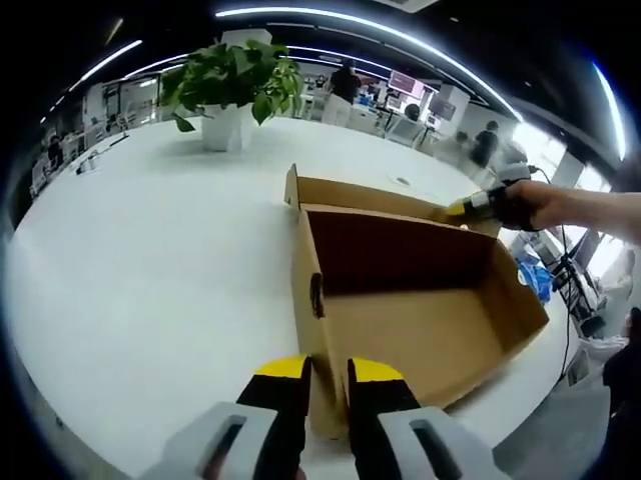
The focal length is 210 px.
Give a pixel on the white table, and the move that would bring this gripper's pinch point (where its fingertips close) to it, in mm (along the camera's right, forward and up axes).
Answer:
(150, 260), offset (-214, 62, 51)

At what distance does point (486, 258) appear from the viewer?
25.1 centimetres

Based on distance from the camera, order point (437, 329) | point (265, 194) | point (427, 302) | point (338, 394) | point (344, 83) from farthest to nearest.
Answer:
point (344, 83)
point (265, 194)
point (427, 302)
point (437, 329)
point (338, 394)

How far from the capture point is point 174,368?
12.6cm

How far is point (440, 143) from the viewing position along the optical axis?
2.357 metres

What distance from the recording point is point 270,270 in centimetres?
22.5

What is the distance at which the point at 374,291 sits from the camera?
21.4cm

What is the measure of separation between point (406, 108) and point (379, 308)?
108.81 inches

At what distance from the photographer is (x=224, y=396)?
12.7 centimetres

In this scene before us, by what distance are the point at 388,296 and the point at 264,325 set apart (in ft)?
0.417

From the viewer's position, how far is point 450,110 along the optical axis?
2428 mm

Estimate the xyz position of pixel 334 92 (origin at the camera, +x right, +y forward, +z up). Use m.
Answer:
(0.044, 1.978, 2.063)

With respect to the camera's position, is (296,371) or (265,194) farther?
(265,194)

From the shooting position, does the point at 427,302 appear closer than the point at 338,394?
No

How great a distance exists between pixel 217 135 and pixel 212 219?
291 mm

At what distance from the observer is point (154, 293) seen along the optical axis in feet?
0.537

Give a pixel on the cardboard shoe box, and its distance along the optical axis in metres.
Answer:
(401,310), 0.206 metres

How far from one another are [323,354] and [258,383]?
0.037 m

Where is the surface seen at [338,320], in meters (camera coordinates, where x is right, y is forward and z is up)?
(0.007, 0.184, -0.054)
